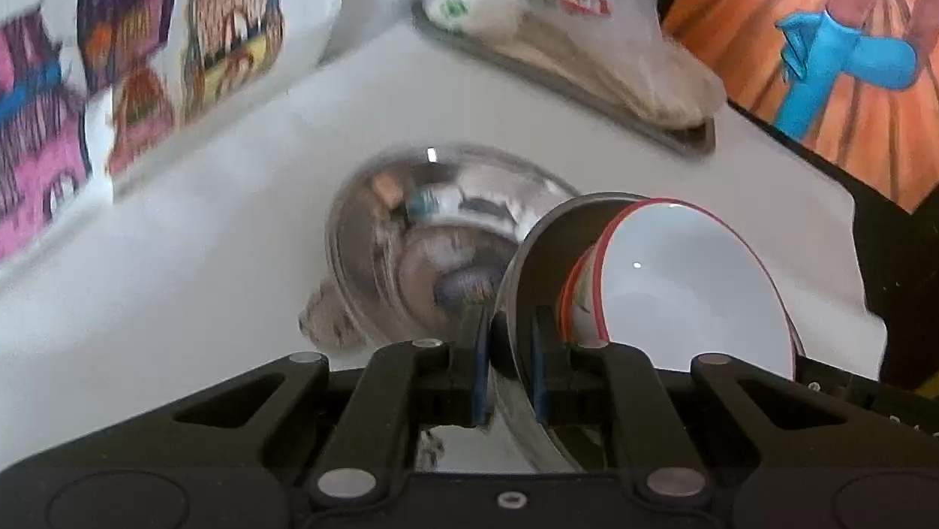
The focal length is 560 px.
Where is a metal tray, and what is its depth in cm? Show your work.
Pixel: (691, 144)
Opposite edges: (413, 22), (715, 145)
Apparent span = √((715 - 413)² + (145 - 22)²) = 326 px
Physical span ≈ 30.5 cm
Distance from the camera = focal length × physical span / apparent span = 560 × 30.5 / 326 = 52.4 cm
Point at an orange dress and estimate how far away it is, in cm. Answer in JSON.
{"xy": [900, 140], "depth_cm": 83.1}
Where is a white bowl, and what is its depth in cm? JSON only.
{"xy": [670, 283], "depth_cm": 19.2}
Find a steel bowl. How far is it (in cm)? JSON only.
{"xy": [424, 232], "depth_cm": 30.2}
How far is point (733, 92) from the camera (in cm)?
89.8
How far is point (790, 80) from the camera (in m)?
0.849
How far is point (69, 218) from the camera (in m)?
0.217
